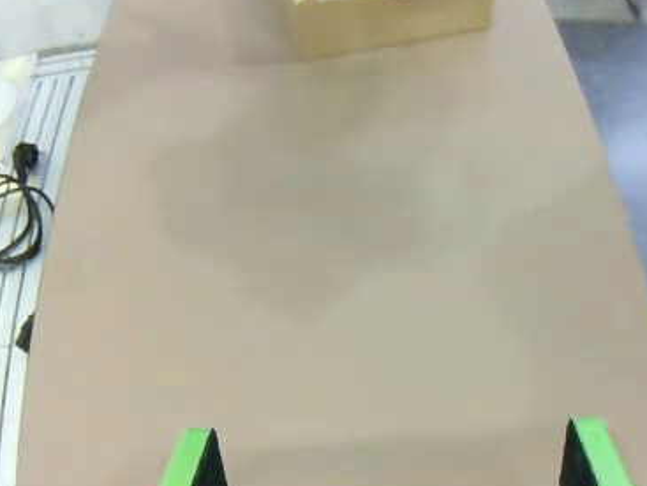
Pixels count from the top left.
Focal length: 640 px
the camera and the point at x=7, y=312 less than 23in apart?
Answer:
no
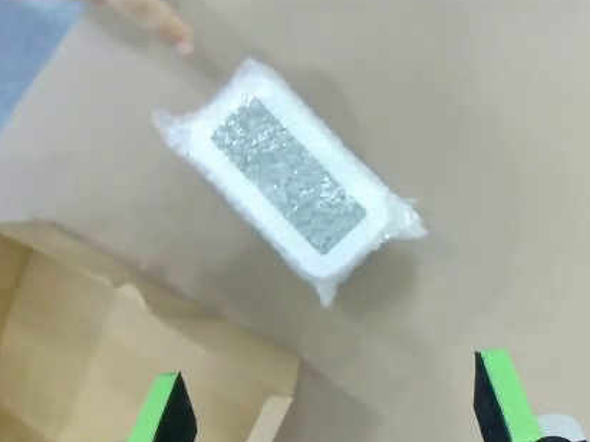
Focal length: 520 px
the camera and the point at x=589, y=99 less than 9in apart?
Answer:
no
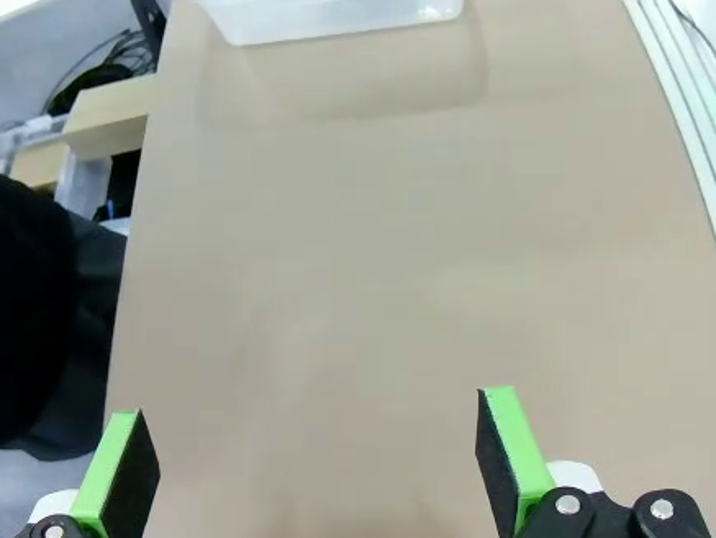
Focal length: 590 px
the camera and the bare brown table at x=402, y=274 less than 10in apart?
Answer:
no
